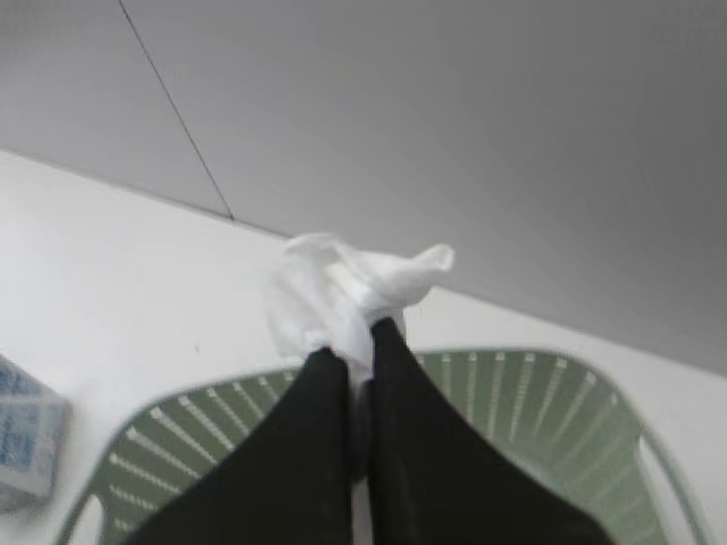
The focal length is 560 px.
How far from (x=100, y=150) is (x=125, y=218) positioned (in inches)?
1.89

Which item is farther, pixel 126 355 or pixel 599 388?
pixel 126 355

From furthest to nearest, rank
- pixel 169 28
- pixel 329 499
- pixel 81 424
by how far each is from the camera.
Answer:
pixel 81 424, pixel 169 28, pixel 329 499

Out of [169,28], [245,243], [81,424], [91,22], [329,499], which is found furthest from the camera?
[245,243]

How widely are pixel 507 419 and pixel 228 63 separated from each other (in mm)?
200

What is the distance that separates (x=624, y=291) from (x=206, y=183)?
0.25 m

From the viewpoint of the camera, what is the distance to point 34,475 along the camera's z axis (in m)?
0.27

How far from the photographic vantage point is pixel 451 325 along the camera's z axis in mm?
315

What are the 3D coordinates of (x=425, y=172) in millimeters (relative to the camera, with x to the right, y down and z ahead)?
(27, -36, 249)

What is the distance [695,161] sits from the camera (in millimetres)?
185

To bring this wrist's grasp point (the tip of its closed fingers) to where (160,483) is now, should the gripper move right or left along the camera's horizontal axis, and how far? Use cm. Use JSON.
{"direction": "left", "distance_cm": 8.1}

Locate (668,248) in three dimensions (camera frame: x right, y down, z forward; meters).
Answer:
(0.120, -0.001, 0.223)

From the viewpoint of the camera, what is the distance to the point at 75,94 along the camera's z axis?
330 millimetres

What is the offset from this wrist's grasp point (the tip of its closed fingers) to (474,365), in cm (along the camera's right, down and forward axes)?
(4.4, 1.9, 9.8)

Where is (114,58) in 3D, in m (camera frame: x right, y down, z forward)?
(-0.126, -0.097, 0.282)

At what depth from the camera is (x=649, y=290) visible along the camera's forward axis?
0.25 metres

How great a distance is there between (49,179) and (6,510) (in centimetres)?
24.1

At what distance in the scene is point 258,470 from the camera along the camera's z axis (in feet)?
0.22

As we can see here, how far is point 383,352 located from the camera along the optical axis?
10.2cm

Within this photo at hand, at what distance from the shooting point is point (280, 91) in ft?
0.81

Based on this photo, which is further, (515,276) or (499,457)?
(515,276)

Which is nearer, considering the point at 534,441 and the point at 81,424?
the point at 534,441

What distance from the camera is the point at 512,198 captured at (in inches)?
9.38

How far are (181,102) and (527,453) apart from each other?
24.2cm

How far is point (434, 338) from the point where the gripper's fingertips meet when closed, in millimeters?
194

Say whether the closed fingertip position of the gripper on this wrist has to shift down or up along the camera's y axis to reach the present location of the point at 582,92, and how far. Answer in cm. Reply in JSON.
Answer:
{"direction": "up", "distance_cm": 7.7}

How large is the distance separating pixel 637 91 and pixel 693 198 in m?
0.05
